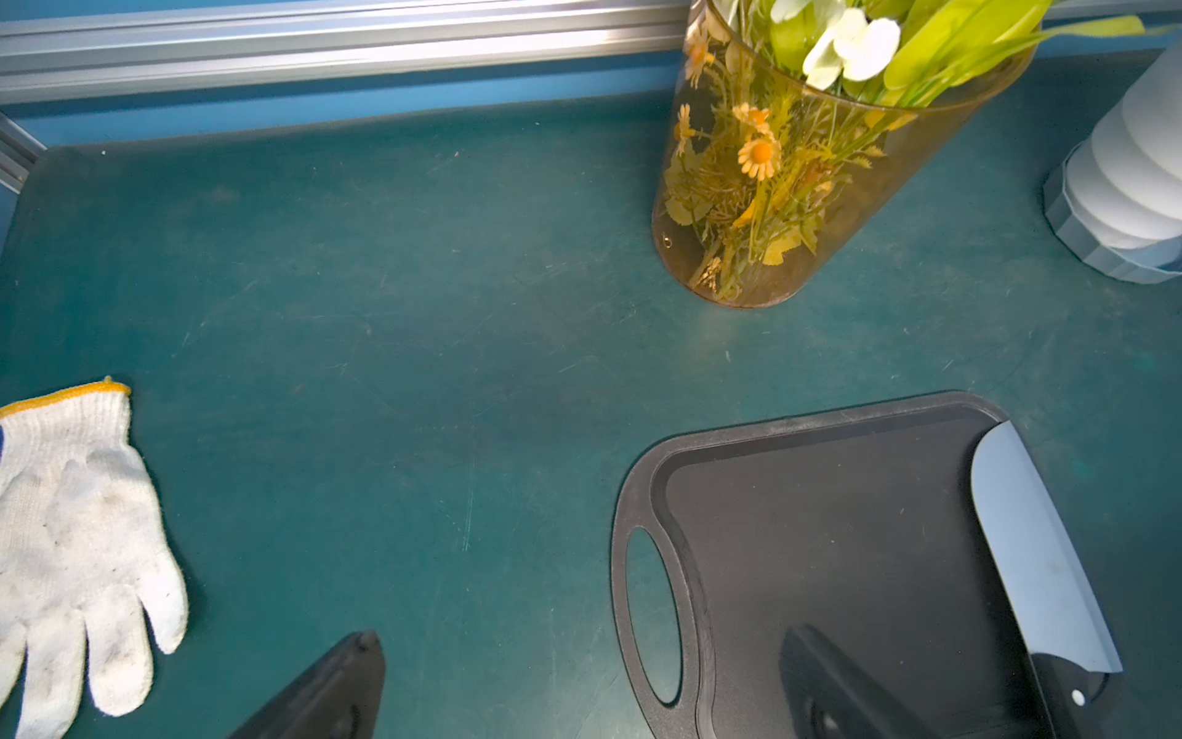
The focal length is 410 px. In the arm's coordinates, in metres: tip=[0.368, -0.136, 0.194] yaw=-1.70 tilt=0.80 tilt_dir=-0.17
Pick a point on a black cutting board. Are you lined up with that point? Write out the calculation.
Black cutting board: at (810, 519)
Going straight down, the gripper lands at: (573, 573)
Offset right in the picture ~ 0.159 m
Offset up in the picture ~ 0.031 m
Picture right, in the arm's axes = (cos(yaw), sin(yaw)) = (cos(-1.70), sin(-1.70)) = (-0.129, -0.992)
Picture up, in the arm's axes = (-sin(yaw), cos(yaw)) = (0.992, -0.129)
Move = offset right * picture right + offset up * picture up = 0.159 * (-0.129, -0.992) + 0.031 * (0.992, -0.129) = (0.010, -0.162) m
Goal = tip + move = (0.368, -0.136) + (0.010, -0.162) = (0.378, -0.298) m
Distance to move = sqrt(0.010**2 + (-0.162)**2) = 0.162 m
Lined up (within 0.02 m)? 0.162 >= 0.02, so no
